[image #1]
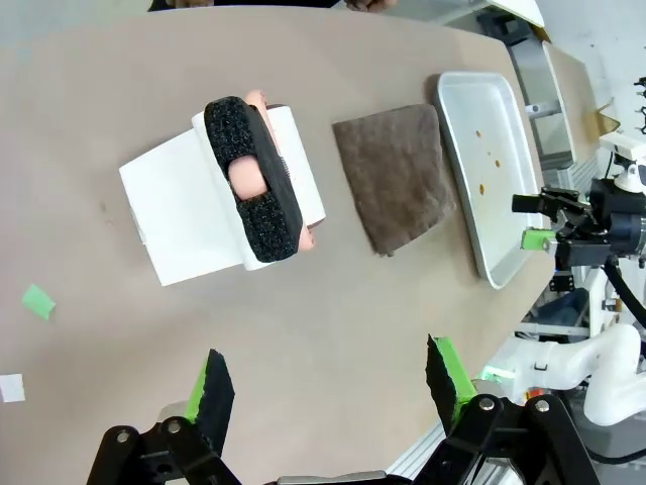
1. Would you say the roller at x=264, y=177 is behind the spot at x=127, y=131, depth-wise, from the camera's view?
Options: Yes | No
No
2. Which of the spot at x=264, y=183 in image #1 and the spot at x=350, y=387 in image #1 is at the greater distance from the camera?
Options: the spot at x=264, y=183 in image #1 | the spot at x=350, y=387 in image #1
the spot at x=350, y=387 in image #1
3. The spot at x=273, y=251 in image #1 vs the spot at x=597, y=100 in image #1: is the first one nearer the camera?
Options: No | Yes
Yes
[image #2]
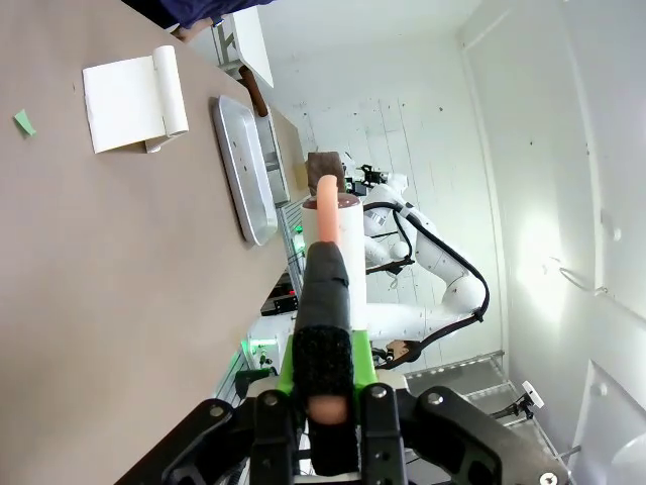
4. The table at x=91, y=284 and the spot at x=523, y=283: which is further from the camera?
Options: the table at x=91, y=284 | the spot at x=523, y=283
the spot at x=523, y=283
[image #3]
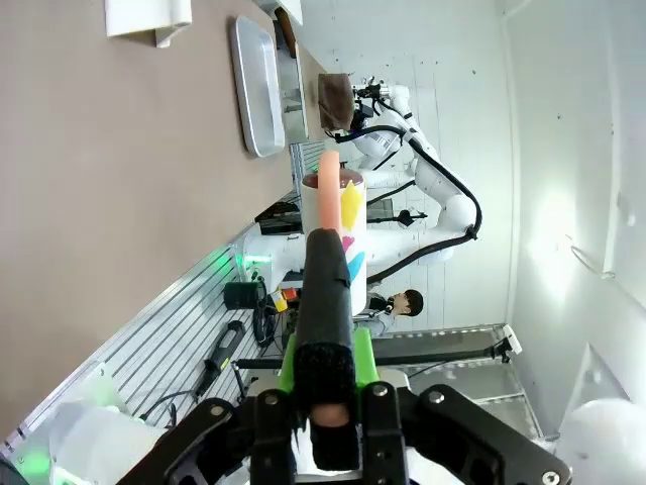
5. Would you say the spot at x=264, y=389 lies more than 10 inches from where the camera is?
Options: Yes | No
No
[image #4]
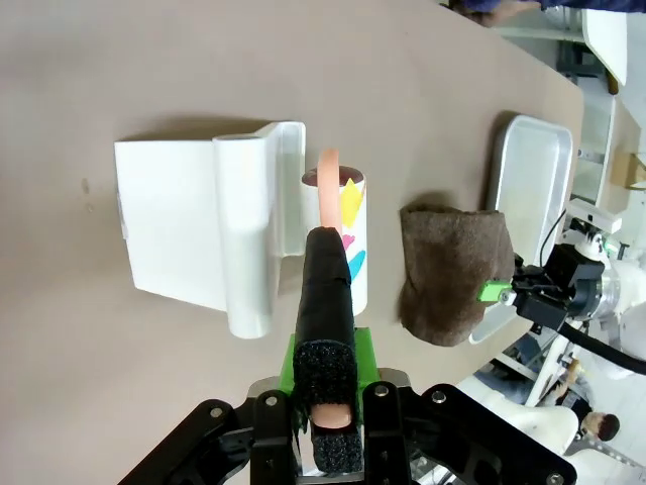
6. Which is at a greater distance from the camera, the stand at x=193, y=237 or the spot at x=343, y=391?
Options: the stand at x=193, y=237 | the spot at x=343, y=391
the stand at x=193, y=237
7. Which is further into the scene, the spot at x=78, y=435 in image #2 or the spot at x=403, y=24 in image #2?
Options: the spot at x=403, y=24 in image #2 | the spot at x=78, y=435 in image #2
the spot at x=403, y=24 in image #2
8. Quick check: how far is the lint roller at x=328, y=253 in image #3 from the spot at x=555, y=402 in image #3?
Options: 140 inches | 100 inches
140 inches
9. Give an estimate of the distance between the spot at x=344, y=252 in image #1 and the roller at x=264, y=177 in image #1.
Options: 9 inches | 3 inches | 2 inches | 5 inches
9 inches
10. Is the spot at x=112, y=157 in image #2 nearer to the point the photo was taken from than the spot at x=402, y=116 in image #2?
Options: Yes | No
Yes
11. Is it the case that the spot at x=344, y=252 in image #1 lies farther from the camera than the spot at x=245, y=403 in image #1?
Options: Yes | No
Yes
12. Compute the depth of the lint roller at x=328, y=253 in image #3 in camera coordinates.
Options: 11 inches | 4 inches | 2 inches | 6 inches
6 inches
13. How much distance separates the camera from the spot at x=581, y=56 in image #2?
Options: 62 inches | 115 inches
62 inches
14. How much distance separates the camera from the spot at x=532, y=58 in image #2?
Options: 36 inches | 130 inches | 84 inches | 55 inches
84 inches
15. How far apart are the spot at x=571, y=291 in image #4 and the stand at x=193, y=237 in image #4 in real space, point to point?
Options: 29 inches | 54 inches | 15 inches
15 inches
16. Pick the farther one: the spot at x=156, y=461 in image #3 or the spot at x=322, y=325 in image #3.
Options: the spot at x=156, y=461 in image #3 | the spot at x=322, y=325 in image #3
the spot at x=322, y=325 in image #3
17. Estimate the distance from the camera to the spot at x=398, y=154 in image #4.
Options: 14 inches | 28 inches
14 inches
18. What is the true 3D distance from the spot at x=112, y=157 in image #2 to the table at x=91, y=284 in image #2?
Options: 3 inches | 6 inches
6 inches
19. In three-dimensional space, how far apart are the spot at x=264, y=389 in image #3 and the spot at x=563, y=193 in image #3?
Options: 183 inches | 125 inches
125 inches
